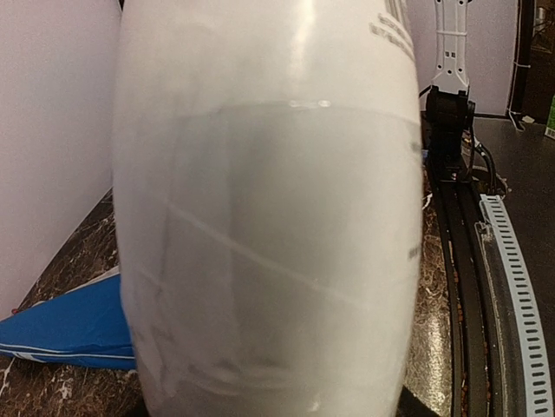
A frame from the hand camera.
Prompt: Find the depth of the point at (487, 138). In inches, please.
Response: 20.9

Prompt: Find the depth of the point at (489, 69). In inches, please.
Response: 21.5

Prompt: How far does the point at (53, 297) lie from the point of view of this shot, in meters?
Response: 0.425

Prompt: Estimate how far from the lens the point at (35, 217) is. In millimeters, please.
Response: 496

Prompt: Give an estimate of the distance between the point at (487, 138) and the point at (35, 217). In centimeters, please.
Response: 100.3

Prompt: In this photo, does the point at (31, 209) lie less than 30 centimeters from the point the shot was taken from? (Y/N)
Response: N.

